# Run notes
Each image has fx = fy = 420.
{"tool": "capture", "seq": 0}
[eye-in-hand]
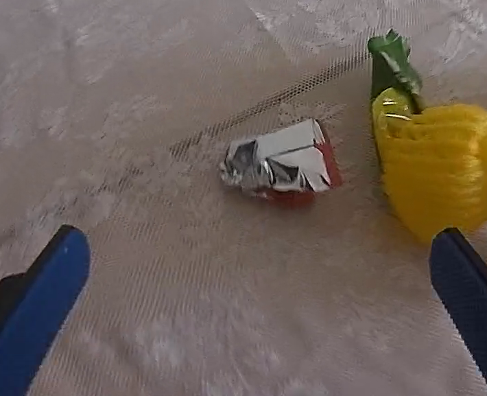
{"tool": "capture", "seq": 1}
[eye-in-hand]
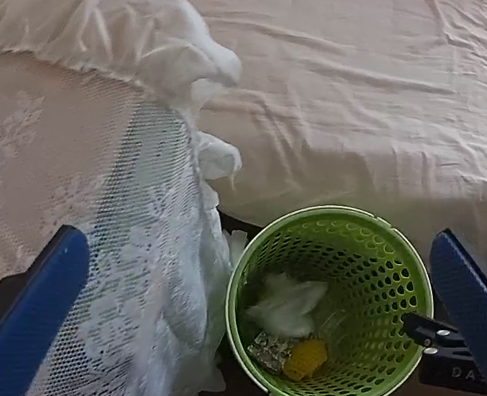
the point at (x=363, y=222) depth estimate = 54.8 cm
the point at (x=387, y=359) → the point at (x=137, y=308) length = 43.1 cm
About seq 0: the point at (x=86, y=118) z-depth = 26.0 cm
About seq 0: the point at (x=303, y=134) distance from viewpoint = 21.9 cm
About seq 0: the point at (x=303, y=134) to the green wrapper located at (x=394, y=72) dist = 7.5 cm
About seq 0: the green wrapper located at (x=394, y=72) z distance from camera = 23.7 cm
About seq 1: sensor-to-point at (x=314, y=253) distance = 68.7 cm
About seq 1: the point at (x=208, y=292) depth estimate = 48.7 cm
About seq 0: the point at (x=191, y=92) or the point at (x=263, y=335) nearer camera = the point at (x=263, y=335)
